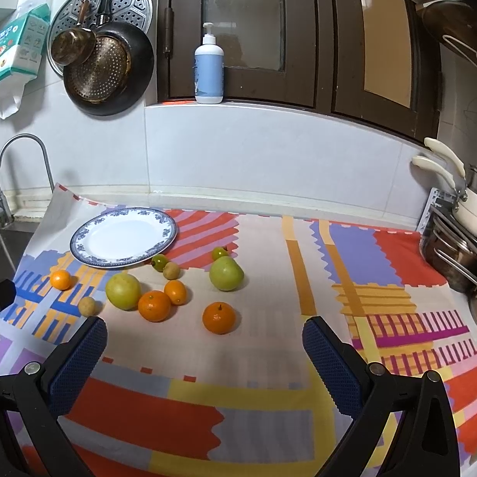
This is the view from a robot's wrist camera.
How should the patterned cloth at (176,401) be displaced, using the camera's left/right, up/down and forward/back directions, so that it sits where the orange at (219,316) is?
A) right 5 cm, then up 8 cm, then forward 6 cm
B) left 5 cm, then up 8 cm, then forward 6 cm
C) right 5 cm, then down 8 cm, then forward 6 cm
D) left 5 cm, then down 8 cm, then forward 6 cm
A)
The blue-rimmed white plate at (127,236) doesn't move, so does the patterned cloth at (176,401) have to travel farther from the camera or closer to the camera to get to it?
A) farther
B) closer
A)
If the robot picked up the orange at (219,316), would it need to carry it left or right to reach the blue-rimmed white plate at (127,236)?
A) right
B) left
B)
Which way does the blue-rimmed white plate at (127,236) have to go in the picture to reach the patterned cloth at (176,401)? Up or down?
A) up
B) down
B)
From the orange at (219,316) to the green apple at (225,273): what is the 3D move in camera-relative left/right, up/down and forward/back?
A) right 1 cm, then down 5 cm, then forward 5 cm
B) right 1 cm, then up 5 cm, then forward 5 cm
B)
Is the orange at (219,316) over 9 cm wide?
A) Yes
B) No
B)
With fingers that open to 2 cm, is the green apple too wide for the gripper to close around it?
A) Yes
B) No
A)
